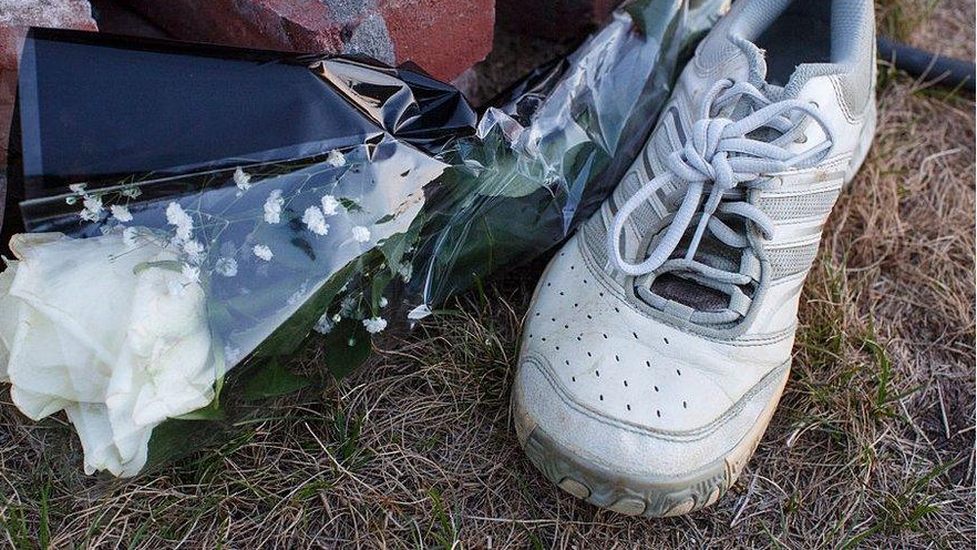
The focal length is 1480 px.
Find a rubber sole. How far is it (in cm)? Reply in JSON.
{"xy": [636, 486], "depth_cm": 57.9}
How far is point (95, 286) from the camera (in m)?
0.536
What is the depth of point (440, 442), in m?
0.633
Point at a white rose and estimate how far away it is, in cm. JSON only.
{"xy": [101, 342], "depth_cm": 53.5}
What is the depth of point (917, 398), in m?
0.666
